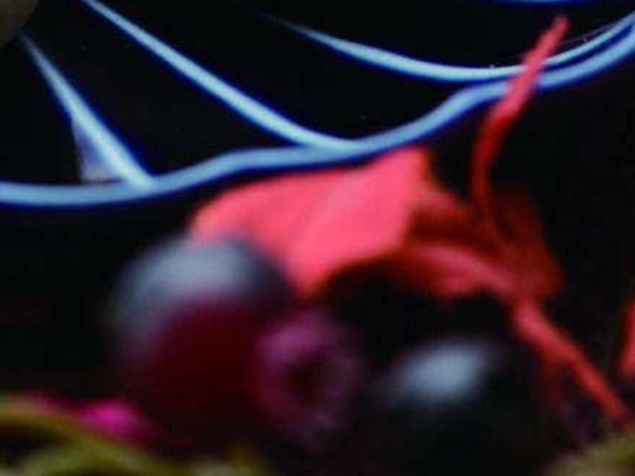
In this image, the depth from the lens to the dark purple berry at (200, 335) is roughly 20 cm.
